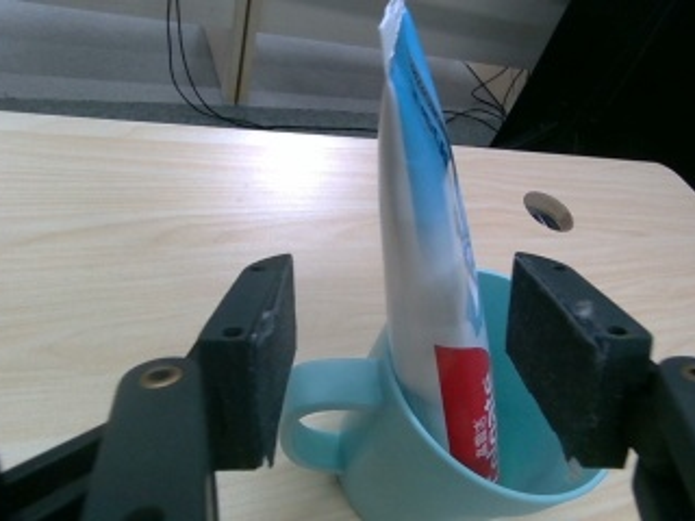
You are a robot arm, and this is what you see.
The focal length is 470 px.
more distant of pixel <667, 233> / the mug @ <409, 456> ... Pixel <667, 233>
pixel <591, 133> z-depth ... 142.0 cm
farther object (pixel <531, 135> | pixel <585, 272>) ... Pixel <531, 135>
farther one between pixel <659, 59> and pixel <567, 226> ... Pixel <659, 59>
